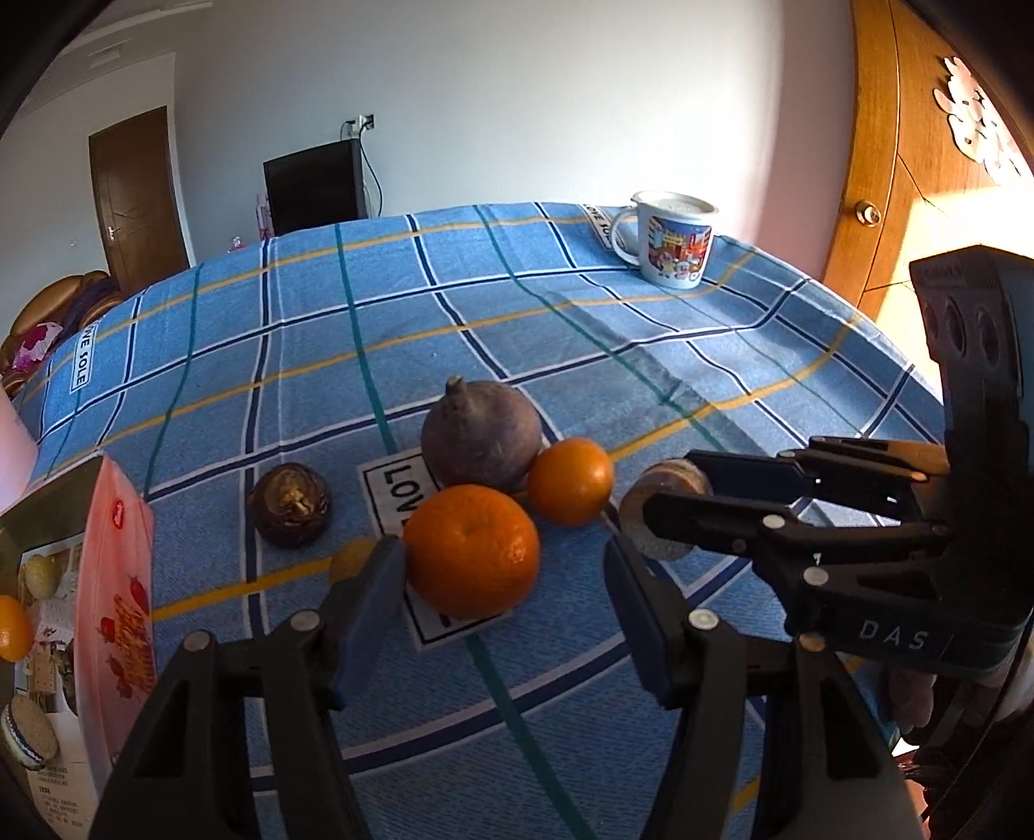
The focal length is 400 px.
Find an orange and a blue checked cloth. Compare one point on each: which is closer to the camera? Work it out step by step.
Orange: pixel (472, 543), depth ~ 11.7 cm
Blue checked cloth: pixel (314, 348), depth ~ 26.4 cm
Compare the depths: 11.7 < 26.4
Answer: orange
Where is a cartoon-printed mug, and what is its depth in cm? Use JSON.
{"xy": [676, 225], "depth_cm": 32.8}
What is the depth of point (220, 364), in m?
0.251
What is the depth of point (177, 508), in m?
0.153
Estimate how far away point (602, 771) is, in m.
0.089
